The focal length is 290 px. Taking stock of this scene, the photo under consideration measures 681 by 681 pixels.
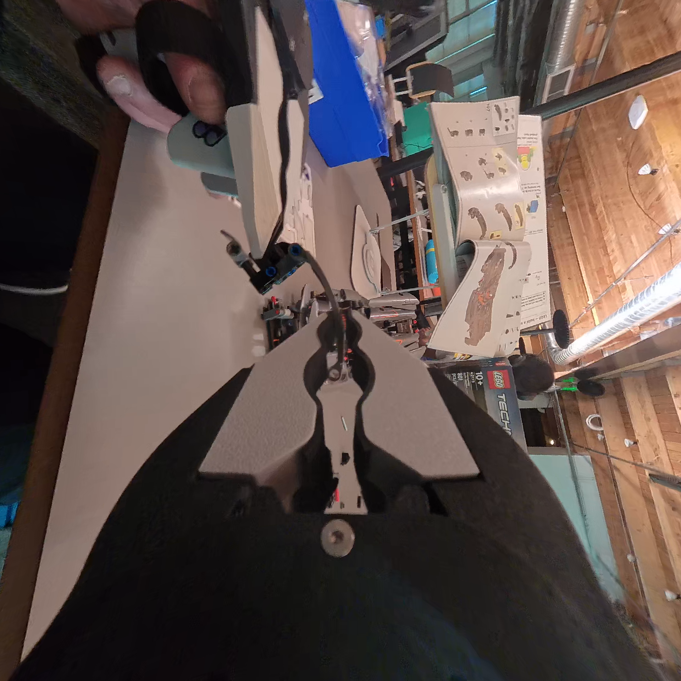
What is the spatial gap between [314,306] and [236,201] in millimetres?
125

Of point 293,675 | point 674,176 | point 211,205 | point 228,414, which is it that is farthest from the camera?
point 674,176

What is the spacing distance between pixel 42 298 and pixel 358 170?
0.716m

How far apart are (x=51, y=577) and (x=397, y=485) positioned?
173 millimetres

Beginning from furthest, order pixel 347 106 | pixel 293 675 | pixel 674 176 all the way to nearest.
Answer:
pixel 674 176
pixel 347 106
pixel 293 675

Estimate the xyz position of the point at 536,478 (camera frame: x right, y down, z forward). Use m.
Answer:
(0.043, 0.030, 0.063)

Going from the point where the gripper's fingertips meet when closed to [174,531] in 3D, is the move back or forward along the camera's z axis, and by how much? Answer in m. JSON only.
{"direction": "back", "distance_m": 0.099}

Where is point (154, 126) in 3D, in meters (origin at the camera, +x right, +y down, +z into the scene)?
(-0.116, -0.134, 0.179)

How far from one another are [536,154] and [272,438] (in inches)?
31.83

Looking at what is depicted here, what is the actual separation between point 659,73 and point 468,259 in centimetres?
97.9

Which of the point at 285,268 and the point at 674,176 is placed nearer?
the point at 285,268

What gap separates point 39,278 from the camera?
474mm

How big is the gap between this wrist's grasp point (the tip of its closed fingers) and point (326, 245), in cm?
33.3

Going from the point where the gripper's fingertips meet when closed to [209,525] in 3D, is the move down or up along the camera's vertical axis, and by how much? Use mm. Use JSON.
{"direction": "down", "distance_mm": 48}

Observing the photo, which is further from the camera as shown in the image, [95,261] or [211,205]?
[211,205]

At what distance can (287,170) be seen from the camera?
0.161 meters

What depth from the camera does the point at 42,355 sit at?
1.002 feet

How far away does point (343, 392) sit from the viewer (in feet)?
1.456

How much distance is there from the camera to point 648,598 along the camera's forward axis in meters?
4.595

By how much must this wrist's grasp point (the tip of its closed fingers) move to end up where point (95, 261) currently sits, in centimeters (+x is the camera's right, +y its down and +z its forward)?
(-14.0, -3.0, 1.0)

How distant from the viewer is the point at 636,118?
3191mm

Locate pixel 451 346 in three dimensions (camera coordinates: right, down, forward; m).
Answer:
(0.222, 0.012, 0.571)

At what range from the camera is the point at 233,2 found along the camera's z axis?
0.367 ft

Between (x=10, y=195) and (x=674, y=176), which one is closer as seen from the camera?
(x=10, y=195)

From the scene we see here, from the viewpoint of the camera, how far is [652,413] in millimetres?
4365

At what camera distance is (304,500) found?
0.948ft

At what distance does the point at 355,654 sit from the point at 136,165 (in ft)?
0.846
